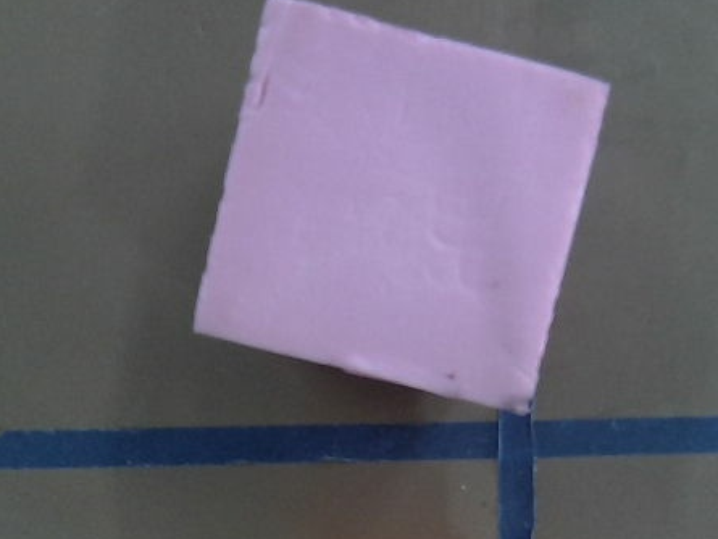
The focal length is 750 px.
Operator: How far away from the viewer does the surface at (428, 354) sit in cm?
Robot: approx. 13.2 cm
Operator: what's the real distance the surface at (183, 205) to the surface at (602, 99)
Use cm.
Robot: approx. 10.5 cm
Operator: please estimate depth for the surface at (183, 205)
Use cm.
Robot: approx. 19.1 cm
Operator: Say the depth of the surface at (602, 99). Use cm.
Robot: approx. 13.4 cm
Operator: please estimate depth for the surface at (497, 260)
Use cm.
Robot: approx. 13.3 cm
